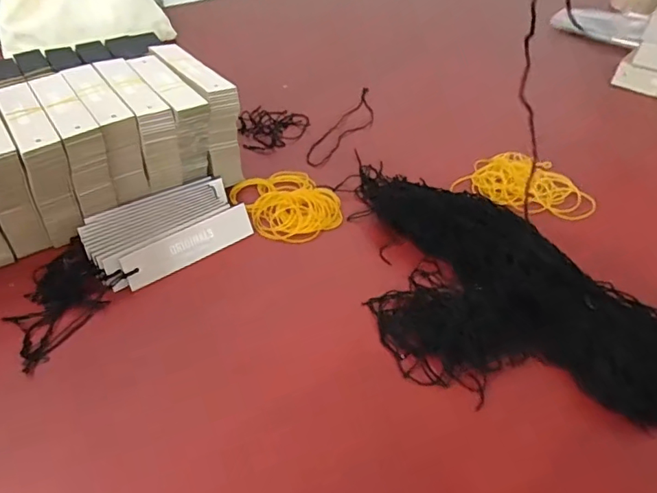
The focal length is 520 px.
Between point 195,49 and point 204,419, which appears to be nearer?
point 204,419

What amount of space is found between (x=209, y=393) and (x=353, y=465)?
117mm

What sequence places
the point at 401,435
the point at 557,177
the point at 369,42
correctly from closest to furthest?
the point at 401,435, the point at 557,177, the point at 369,42

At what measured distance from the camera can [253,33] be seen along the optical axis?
3.460 feet

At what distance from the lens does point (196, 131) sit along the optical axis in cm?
48.9

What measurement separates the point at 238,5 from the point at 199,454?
92.7cm

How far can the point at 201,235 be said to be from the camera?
47.3 cm

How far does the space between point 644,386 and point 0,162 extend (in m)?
0.517

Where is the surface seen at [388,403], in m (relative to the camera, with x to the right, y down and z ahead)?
(0.043, 0.113, 0.383)

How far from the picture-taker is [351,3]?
1.022 meters

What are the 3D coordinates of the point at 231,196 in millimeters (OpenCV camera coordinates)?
(-101, -52, 539)

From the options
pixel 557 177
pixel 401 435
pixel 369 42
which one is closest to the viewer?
pixel 401 435

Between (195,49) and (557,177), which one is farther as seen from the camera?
(195,49)

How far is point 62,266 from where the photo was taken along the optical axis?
1.438 feet

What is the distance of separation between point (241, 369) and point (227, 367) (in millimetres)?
11

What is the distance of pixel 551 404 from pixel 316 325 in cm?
18.3

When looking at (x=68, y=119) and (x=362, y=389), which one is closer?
(x=362, y=389)

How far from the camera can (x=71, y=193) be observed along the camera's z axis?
45.2 centimetres

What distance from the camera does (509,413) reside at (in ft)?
1.251

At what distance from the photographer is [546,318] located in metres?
0.421

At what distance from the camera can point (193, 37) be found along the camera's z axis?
1039 mm

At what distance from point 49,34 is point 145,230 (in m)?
0.440

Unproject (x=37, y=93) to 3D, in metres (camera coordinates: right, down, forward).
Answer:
(-0.274, -0.144, 0.474)
